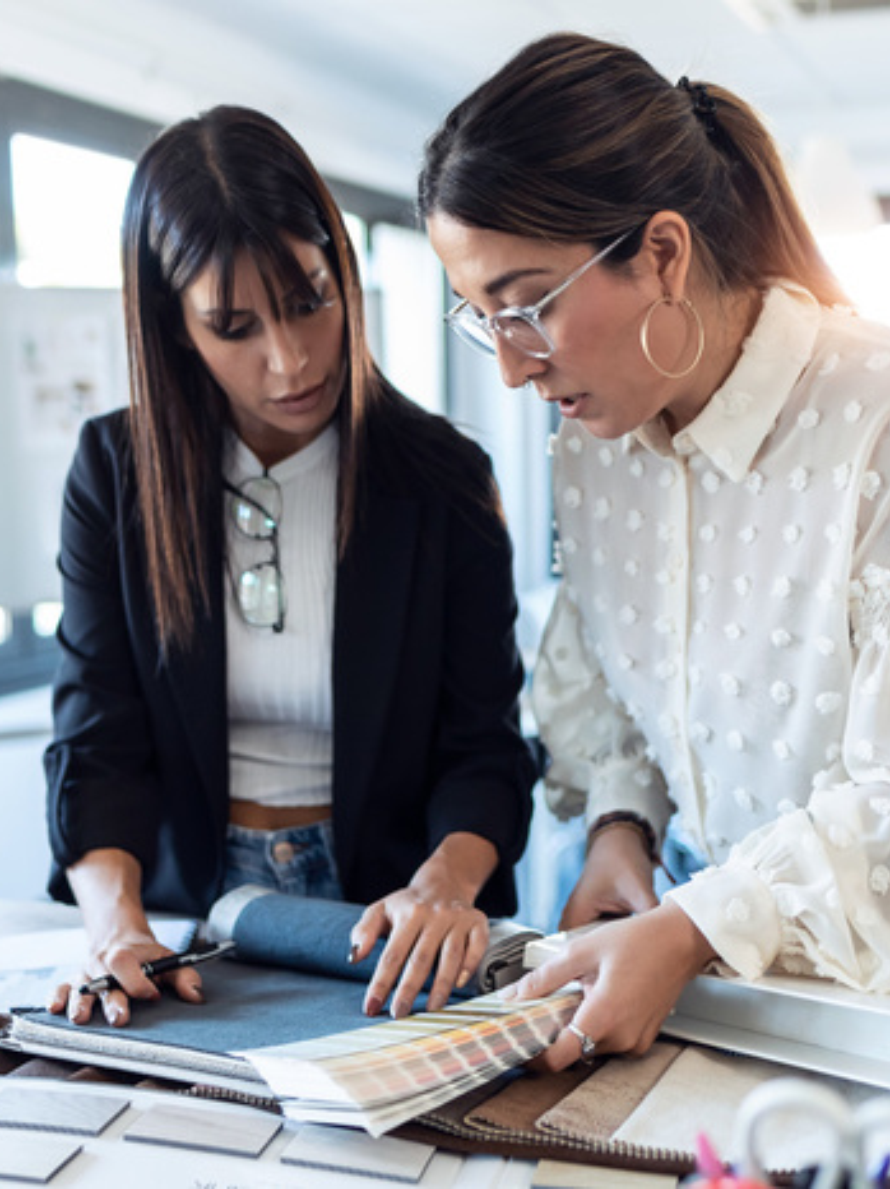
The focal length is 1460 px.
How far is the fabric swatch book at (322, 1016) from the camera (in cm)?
97.7
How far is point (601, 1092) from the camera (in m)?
0.91
